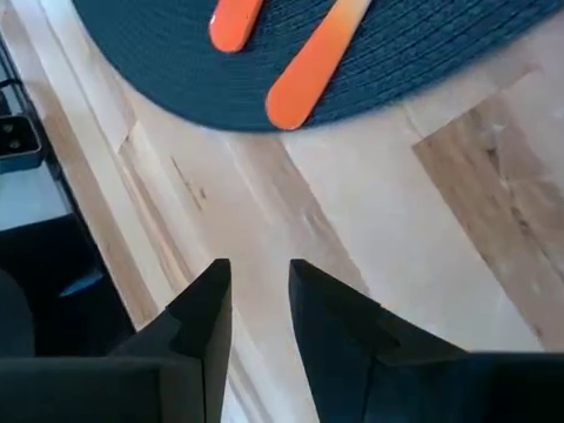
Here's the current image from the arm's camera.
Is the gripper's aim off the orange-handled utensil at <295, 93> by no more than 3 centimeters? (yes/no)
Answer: No
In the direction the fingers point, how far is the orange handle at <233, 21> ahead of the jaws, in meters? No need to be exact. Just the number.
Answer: 0.09
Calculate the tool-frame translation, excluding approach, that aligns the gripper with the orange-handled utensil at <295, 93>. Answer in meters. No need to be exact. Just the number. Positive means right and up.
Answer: 0.02, 0.05
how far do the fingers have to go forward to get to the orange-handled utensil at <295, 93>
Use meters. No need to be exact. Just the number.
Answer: 0.07
